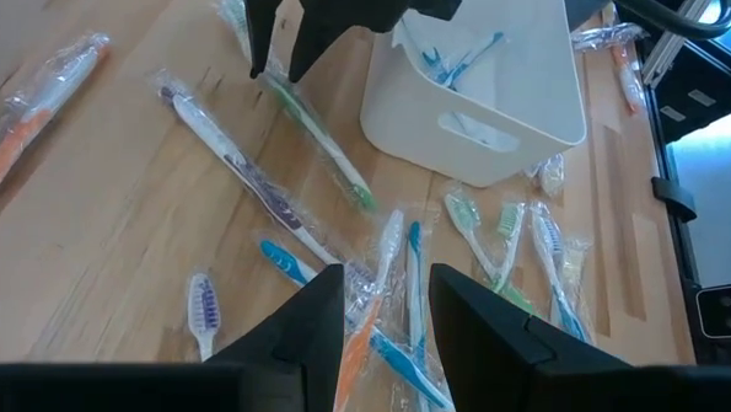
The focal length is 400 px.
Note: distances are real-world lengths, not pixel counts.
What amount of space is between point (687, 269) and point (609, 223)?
96 mm

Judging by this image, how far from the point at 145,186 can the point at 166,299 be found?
0.210ft

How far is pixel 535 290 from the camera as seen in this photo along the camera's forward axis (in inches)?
11.63

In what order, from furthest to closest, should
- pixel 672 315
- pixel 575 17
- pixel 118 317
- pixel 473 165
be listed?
pixel 575 17, pixel 672 315, pixel 473 165, pixel 118 317

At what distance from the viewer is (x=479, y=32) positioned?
38.9 centimetres

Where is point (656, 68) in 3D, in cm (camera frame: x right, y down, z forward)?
(37.9, -17.9, 52.1)

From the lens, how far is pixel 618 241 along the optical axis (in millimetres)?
363

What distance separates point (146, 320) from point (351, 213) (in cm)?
13.1

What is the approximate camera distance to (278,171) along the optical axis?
0.827 feet

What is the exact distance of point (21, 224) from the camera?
185 mm

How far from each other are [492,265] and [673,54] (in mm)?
456

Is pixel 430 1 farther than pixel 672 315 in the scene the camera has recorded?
No

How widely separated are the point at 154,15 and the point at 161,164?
11.4 cm

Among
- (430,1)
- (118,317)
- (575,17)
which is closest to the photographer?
(118,317)

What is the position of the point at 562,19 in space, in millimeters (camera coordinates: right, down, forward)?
(156, -148, 316)

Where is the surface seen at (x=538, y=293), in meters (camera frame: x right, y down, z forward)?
(0.128, 0.065, 0.296)

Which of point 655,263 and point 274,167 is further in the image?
point 655,263

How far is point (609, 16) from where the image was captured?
1.773 feet

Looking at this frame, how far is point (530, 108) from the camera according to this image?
1.059 feet

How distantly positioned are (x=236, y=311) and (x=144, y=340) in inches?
1.74

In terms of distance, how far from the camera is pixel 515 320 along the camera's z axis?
0.238ft

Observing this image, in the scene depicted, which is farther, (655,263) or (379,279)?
(655,263)

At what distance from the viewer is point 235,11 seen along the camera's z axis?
0.289m
